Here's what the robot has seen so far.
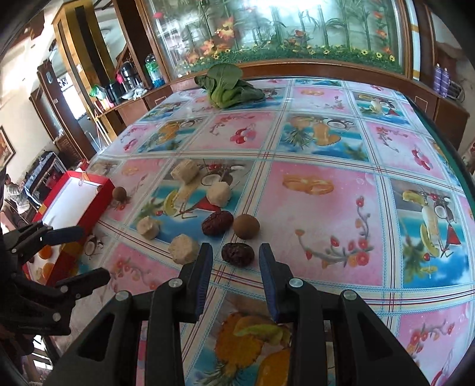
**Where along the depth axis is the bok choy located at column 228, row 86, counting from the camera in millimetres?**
325

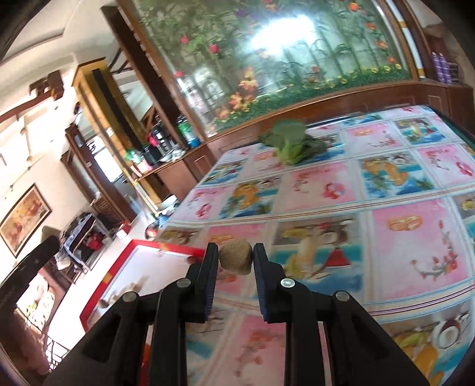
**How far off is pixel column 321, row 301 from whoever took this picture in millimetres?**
67

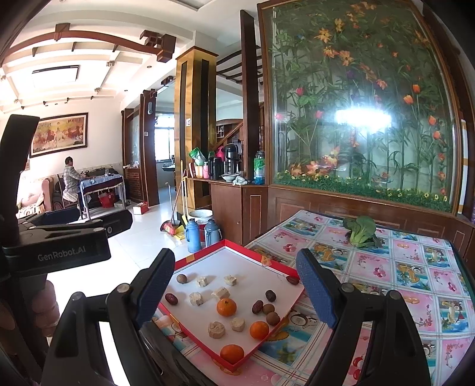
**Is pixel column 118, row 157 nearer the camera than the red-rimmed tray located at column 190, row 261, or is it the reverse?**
red-rimmed tray located at column 190, row 261

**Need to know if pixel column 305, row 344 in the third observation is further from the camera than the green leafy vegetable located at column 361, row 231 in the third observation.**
no

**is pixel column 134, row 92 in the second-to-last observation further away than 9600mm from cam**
no

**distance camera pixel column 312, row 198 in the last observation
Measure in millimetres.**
1408

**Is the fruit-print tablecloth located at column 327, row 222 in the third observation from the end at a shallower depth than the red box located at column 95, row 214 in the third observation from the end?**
yes

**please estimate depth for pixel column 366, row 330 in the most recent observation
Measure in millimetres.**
202

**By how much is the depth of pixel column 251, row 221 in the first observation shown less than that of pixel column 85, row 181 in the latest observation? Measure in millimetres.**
2443

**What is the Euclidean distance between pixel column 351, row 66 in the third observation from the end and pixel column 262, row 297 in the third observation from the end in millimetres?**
1260

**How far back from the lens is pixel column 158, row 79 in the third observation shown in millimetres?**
2651

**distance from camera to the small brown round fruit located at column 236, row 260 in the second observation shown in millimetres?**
114

